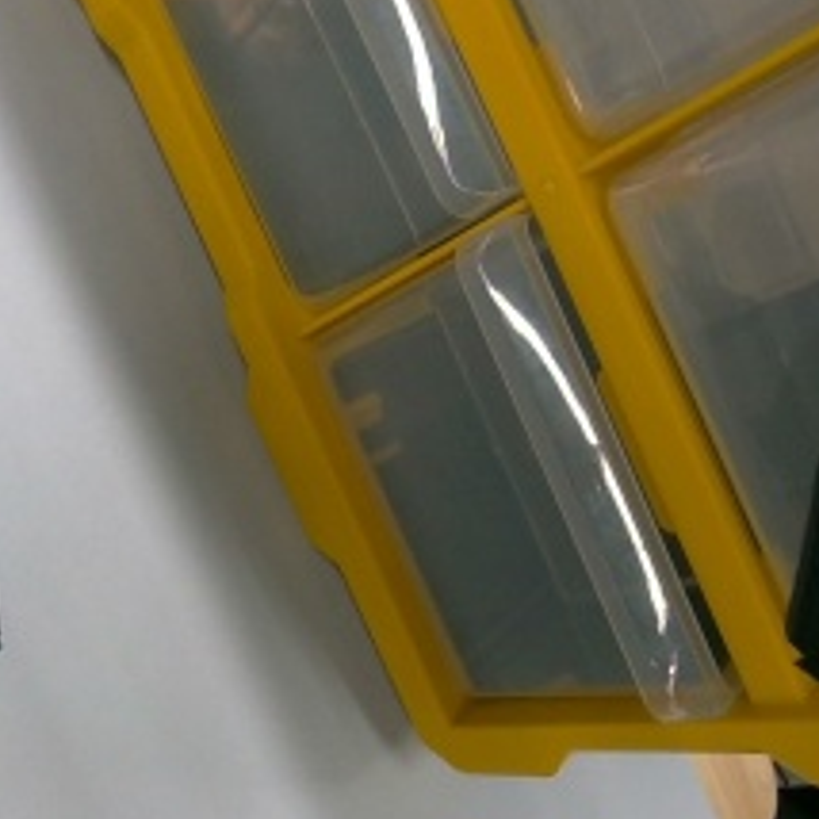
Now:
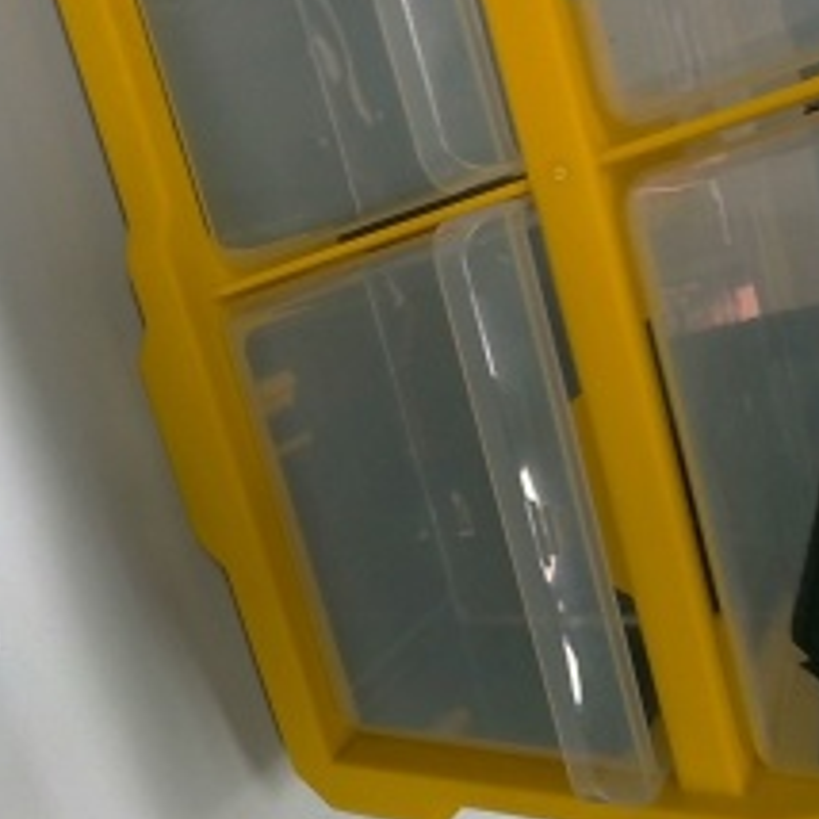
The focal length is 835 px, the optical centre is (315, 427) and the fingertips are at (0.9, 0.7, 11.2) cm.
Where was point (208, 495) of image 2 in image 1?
[318, 505]
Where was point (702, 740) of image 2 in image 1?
[762, 659]
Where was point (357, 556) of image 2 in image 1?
[451, 543]
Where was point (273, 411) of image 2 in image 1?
[363, 426]
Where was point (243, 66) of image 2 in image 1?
[298, 147]
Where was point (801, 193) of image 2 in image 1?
[755, 169]
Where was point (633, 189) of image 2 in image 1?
[612, 191]
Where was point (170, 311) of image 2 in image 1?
[265, 353]
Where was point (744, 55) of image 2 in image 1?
[689, 60]
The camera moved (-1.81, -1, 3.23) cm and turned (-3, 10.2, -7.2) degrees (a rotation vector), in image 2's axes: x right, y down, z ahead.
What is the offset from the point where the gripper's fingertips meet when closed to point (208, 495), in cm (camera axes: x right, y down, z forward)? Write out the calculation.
In image 1: (318, 505)
Lens distortion: small
With the camera's turn undone = (318, 505) rotated by (3, -10.2, 7.2) degrees = (161, 452)
Disparity in x = 161 − 208 = -47 px
Pixels from centre = 161 − 315 = -154 px
Depth = (focal length × move right − pixels from centre × move ahead) ÷ disparity = (835 × (-1.81) − (-154) × 3.23) ÷ (-47) = (-1511.35 − (-497.42)) ÷ (-47) = -1013.93 ÷ (-47) = 21.6 cm
Right of the camera = (x − centre x) × depth ÷ focal length = (208 − 315) × 21.6 ÷ 835 = -2.8 cm
Down from the camera = (y − centre y) × depth ÷ focal length = (495 − 427) × 21.6 ÷ 835 = 1.8 cm
Offset = (right, down, depth) − fingertips = (-2.8, 1.8, 21.6) − (0.9, 0.7, 11.2) = (-3.7, 1.1, 10.4) cm
Would closing now pinch that exact spot? no
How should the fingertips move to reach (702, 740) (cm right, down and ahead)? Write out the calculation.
In image 1: (762, 659)
Lens distortion: small
With the camera's turn undone = (762, 659) rotated by (3, -10.2, 7.2) degrees = (555, 639)
Disparity in x = 555 − 702 = -147 px
Pixels from centre = 555 − 315 = 240 px
Depth = (focal length × move right − pixels from centre × move ahead) ÷ disparity = (835 × (-1.81) − 240 × 3.23) ÷ (-147) = (-1511.35 − 775.2) ÷ (-147) = -2286.55 ÷ (-147) = 15.6 cm
Right of the camera = (x − centre x) × depth ÷ focal length = (702 − 315) × 15.6 ÷ 835 = 7.2 cm
Down from the camera = (y − centre y) × depth ÷ focal length = (740 − 427) × 15.6 ÷ 835 = 5.8 cm
Offset = (right, down, depth) − fingertips = (7.2, 5.8, 15.6) − (0.9, 0.7, 11.2) = (6.3, 5.1, 4.4) cm
Would closing now pinch that exact spot? no
